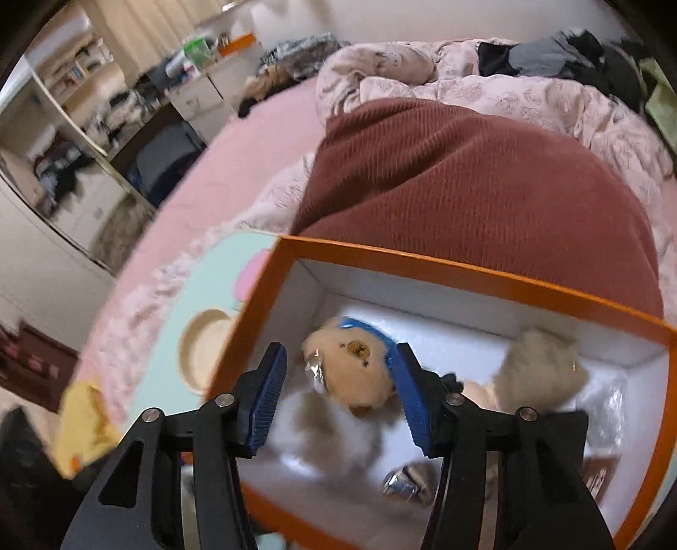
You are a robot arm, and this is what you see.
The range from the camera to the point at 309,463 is fourteen centimetres.
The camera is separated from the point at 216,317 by twenty-two centimetres.
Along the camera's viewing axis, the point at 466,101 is twenty-eight centimetres out.
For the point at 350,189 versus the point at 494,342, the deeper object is the point at 350,189.
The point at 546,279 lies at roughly eleven centimetres from the camera.
